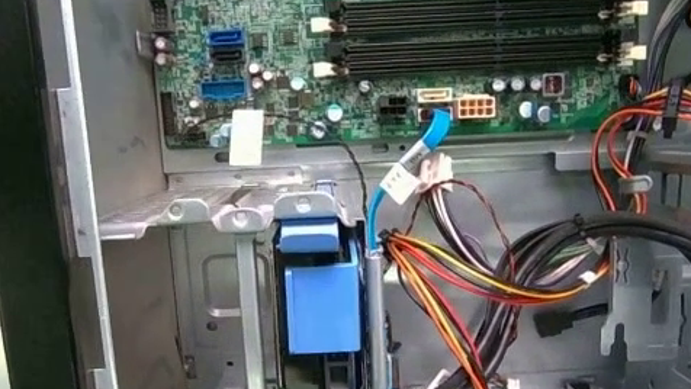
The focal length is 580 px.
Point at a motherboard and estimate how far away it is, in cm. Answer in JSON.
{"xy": [349, 5], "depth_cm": 28.3}
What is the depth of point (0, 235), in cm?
14.8
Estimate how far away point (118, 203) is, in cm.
24.5
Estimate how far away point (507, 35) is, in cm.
28.8
